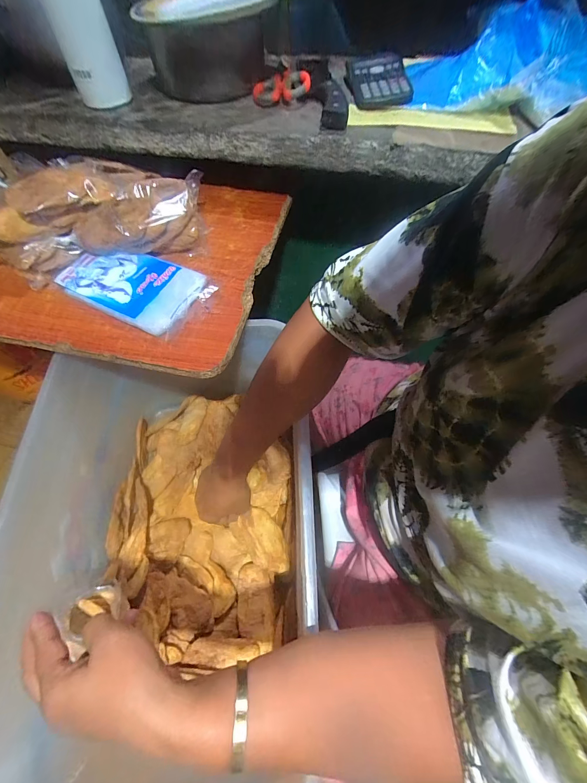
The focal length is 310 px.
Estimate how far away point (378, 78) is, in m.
0.432
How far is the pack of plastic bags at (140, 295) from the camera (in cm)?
40.3
